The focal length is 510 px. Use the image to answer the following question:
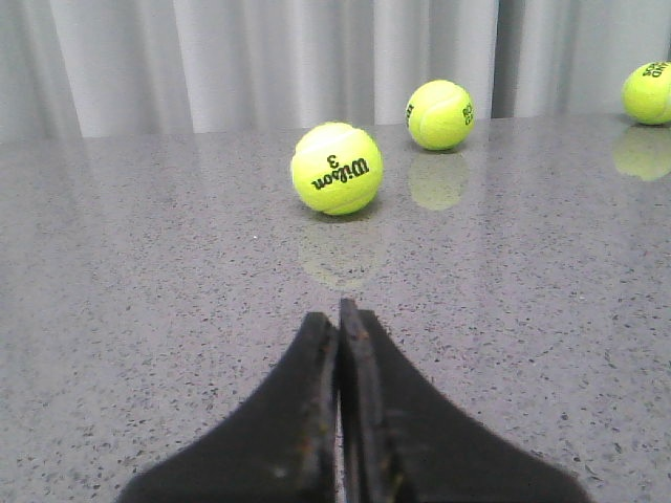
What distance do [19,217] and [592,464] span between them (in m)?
0.443

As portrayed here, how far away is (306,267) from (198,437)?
0.137 meters

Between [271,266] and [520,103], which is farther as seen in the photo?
[520,103]

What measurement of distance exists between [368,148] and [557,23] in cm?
38.4

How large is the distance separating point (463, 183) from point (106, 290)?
0.289 metres

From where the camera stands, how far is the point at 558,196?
0.400m

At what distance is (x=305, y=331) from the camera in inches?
4.26

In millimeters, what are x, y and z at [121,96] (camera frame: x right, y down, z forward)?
(-272, -166, 655)

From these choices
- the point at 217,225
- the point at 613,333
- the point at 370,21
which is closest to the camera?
the point at 613,333

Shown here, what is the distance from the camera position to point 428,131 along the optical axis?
506mm

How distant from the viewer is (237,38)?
2.053 ft

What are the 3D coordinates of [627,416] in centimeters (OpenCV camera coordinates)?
(11.0, 7.1, 19.7)

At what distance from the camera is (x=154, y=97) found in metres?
0.666

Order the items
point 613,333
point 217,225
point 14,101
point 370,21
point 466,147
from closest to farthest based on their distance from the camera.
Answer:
1. point 613,333
2. point 217,225
3. point 466,147
4. point 370,21
5. point 14,101

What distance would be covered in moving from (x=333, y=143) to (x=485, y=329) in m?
0.174

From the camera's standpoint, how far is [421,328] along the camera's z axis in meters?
0.255

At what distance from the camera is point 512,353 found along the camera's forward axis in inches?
9.22

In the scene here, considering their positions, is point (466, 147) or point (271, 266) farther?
point (466, 147)

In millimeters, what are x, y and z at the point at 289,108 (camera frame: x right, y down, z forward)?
(-59, -151, 649)

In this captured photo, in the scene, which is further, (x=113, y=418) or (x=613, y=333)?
(x=613, y=333)

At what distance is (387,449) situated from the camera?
6.8 centimetres

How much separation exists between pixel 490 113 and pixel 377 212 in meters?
0.338

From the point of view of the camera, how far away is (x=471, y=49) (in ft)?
2.037
